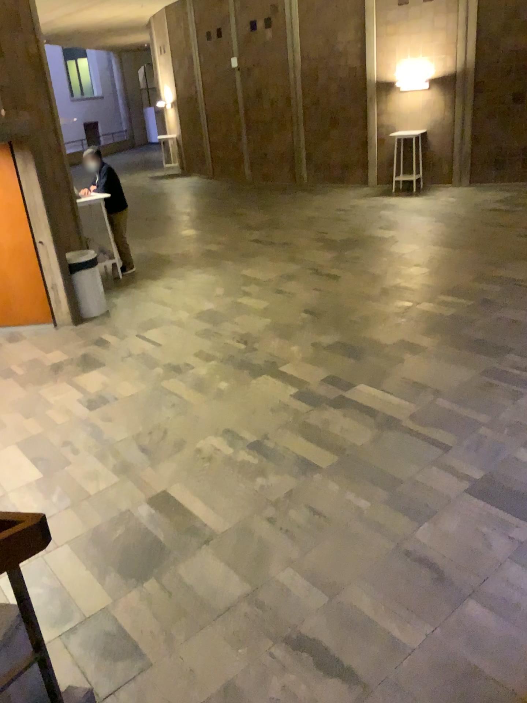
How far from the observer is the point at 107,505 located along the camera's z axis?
363 centimetres

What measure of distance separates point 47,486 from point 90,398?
1154 millimetres

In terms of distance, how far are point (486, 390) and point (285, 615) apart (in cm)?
253

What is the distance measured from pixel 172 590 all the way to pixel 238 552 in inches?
16.0

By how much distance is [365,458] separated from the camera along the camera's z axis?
3840 mm

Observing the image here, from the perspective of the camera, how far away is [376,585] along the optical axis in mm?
2881

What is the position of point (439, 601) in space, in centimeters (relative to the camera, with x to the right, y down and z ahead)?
(84, 122, 276)

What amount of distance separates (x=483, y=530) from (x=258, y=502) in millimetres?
1278

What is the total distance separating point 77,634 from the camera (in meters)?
2.75

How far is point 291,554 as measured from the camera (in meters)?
3.12

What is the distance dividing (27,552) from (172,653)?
1.01 m

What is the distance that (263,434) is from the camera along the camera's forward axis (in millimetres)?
4234

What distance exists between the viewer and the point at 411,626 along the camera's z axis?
8.70 feet

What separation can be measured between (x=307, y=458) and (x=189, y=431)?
3.17 ft

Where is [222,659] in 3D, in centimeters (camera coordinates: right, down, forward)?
(-18, 140, 259)

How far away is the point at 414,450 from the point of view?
12.7 feet

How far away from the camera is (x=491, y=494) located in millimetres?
3396

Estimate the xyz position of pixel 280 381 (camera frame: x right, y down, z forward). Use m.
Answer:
(0.15, 0.32, 4.93)
